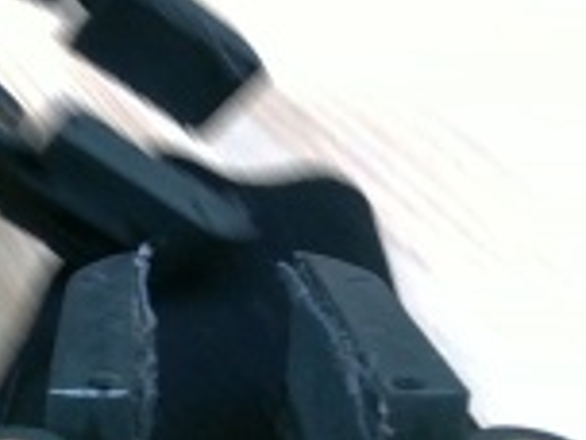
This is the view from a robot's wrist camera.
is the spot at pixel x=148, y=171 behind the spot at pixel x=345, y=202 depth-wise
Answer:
no
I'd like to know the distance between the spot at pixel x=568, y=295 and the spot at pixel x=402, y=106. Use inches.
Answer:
3 inches
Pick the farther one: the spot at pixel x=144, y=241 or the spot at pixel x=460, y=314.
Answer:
the spot at pixel x=460, y=314
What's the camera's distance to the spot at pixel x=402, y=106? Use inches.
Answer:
9 inches
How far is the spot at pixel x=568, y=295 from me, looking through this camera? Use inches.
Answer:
8 inches
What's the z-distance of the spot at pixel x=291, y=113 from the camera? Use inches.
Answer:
9 inches
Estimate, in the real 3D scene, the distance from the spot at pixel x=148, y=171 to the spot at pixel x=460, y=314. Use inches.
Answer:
3 inches
